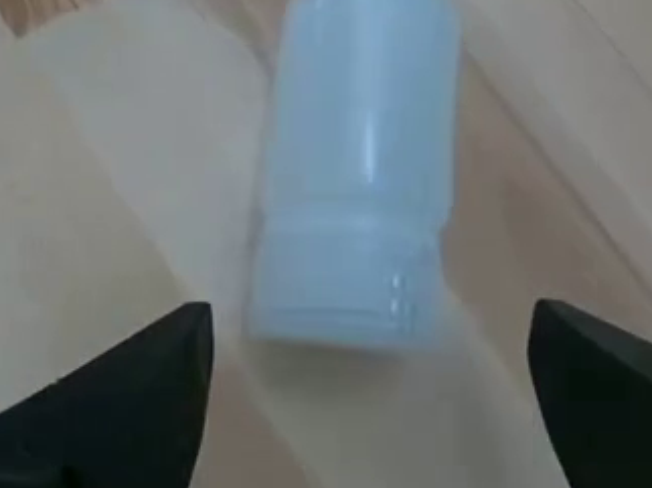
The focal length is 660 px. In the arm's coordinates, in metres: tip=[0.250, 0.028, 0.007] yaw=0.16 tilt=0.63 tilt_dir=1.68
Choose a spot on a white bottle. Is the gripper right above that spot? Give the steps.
White bottle: at (357, 173)
Going straight down, the gripper lands at: (374, 330)
Error right in the picture ~ -0.004 m
Error up in the picture ~ 0.024 m
Picture right, in the arm's axes = (cos(yaw), sin(yaw)) = (cos(0.16), sin(0.16)) = (0.987, 0.159)
Picture up, in the arm's axes = (-sin(yaw), cos(yaw)) = (-0.159, 0.987)
Move = error right * picture right + error up * picture up = -0.004 * (0.987, 0.159) + 0.024 * (-0.159, 0.987) = (-0.008, 0.023) m
New position = tip + move = (0.250, 0.028) + (-0.008, 0.023) = (0.242, 0.051) m
Distance to move = sqrt((-0.008)**2 + 0.023**2) = 0.024 m
Lined up (within 0.02 m)? 0.024 >= 0.02, so no
